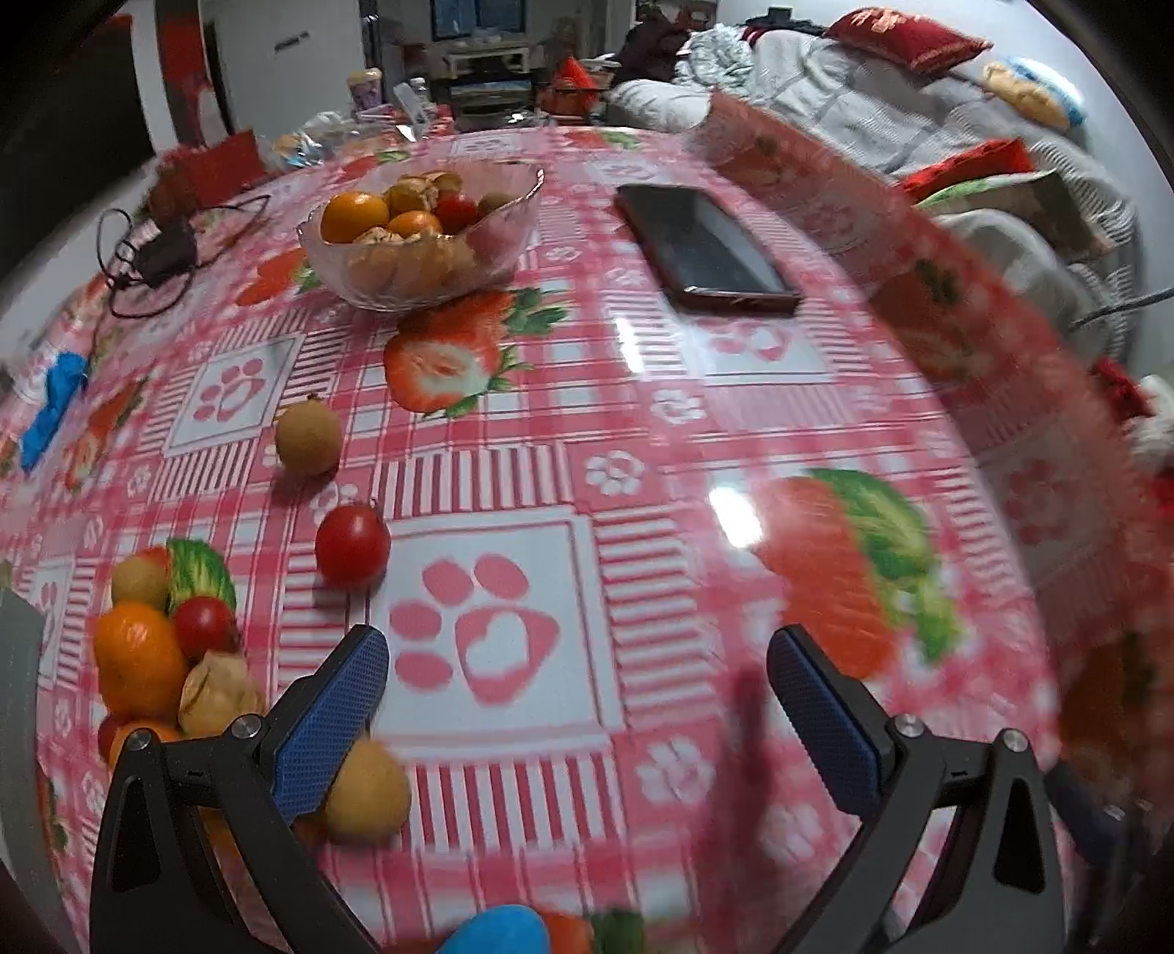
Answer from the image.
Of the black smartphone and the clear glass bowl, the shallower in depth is the clear glass bowl.
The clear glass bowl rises 4.4 cm from the table.
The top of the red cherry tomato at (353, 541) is 2.0 cm above the table.
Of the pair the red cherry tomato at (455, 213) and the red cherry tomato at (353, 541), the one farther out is the red cherry tomato at (455, 213).
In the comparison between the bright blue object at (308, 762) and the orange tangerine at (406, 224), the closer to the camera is the bright blue object.
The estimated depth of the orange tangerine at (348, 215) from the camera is 17.4 cm.
